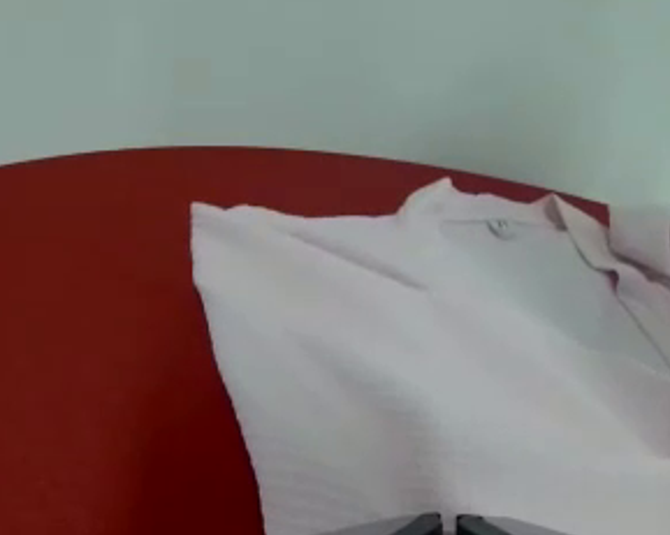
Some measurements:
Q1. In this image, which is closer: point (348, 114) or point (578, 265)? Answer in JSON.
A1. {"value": "point (578, 265)"}

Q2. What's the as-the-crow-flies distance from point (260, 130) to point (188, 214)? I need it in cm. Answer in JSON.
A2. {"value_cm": 14.8}

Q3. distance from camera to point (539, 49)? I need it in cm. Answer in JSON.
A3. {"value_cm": 33.7}

